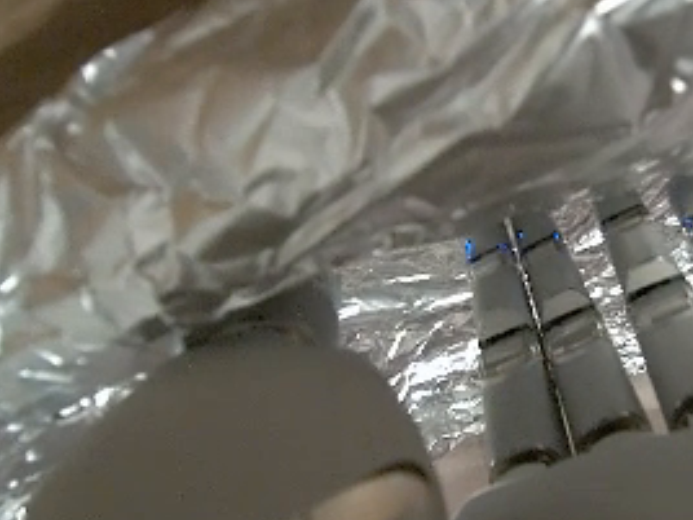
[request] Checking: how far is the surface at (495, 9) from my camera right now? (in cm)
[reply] 6.2 cm
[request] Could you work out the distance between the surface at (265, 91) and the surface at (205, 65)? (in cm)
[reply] 0.7 cm
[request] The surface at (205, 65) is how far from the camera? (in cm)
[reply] 7.3 cm
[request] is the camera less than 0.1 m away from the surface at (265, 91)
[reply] Yes
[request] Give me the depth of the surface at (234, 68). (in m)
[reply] 0.072 m
